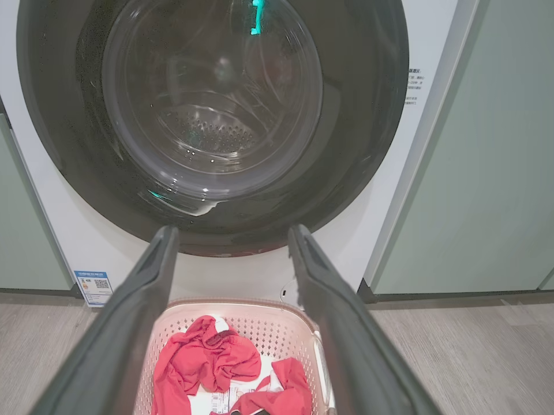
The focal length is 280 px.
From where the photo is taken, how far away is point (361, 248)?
56.7 centimetres

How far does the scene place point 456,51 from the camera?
1.283 feet

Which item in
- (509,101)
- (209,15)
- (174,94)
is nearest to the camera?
(209,15)

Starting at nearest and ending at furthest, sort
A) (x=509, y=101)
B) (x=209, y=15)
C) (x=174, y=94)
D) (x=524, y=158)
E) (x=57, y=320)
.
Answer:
(x=209, y=15) → (x=174, y=94) → (x=509, y=101) → (x=524, y=158) → (x=57, y=320)

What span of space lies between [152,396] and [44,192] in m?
0.389

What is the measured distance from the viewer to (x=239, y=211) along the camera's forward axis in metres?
0.448

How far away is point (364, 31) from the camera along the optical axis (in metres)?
0.326

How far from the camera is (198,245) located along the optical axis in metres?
0.464

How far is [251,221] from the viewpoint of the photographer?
1.486 ft

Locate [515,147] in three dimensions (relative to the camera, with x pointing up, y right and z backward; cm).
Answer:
(9.8, 38.4, -49.0)

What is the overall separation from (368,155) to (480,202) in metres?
0.288

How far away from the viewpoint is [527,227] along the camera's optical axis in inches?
23.75

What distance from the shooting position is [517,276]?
695 mm

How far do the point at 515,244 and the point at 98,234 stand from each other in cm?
82.6

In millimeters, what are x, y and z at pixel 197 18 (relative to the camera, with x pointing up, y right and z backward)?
(237, -98, -334)

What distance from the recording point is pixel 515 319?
0.765 metres

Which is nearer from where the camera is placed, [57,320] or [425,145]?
[425,145]

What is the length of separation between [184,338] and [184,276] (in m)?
0.115

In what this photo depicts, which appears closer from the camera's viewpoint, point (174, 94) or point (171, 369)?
point (174, 94)

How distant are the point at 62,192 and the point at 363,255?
554mm

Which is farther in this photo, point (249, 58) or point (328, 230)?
point (328, 230)

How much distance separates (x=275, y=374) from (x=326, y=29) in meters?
0.554

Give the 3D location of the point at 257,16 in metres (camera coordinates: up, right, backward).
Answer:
(0.236, -0.024, -0.338)
